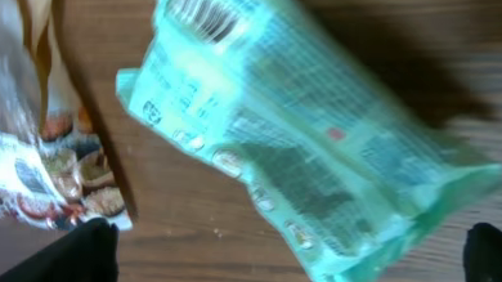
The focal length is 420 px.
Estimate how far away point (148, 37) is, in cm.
17.8
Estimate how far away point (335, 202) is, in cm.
14.1
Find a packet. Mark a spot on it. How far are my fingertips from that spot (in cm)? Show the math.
Where the fingertips would meet: at (300, 242), depth: about 9.5 cm
Packet: at (249, 90), depth: about 13.6 cm
Forward = object depth - fingertip depth = 13.6 - 9.5 = 4.1 cm
Right of the fingertips: about -1.7 cm
Down from the fingertips: about -3.4 cm
Distance = sqrt(forward^2 + right^2 + down^2) = sqrt(4.1^2 + (-1.7)^2 + (-3.4)^2) = 5.6 cm
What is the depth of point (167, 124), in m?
0.157
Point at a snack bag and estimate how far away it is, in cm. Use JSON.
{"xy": [0, 155], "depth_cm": 19.7}
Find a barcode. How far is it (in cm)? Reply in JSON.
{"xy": [200, 12], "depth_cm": 13.6}
